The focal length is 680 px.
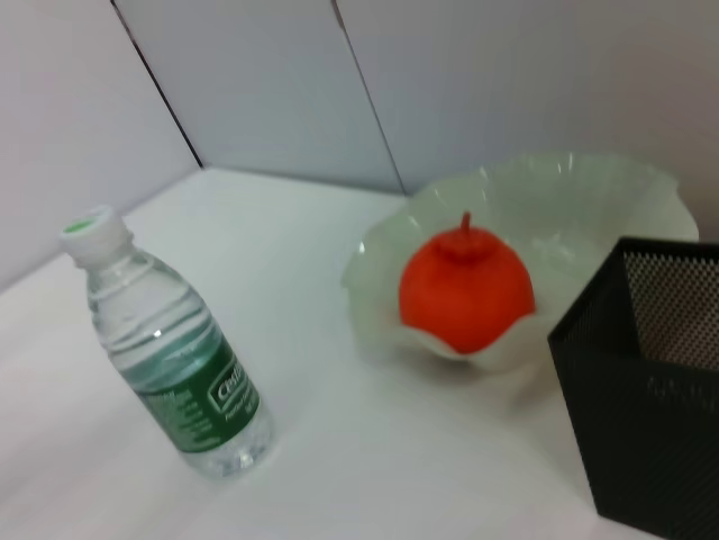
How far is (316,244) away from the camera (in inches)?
25.26

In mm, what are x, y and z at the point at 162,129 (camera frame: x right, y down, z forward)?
(-276, -191, 921)

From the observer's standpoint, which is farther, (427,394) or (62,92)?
(62,92)

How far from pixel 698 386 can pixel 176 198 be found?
76.1cm

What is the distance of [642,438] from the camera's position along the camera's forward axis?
264 mm

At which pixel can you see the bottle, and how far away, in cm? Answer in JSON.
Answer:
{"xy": [170, 350], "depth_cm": 37.3}

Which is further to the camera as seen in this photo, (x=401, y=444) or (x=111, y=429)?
(x=111, y=429)

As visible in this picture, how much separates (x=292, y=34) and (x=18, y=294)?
444 millimetres

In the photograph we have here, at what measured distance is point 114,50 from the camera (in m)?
0.860

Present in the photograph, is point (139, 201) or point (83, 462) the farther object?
point (139, 201)

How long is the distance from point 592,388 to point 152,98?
79.0cm

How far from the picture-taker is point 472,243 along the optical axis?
41.9 cm

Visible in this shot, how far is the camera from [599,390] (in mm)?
261

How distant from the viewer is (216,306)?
61.0 centimetres

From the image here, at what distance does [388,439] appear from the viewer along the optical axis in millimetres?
401

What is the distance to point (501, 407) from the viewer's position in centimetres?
39.1

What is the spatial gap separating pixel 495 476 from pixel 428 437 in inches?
1.99

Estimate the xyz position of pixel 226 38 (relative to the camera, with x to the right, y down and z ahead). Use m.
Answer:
(-0.149, -0.247, 0.727)
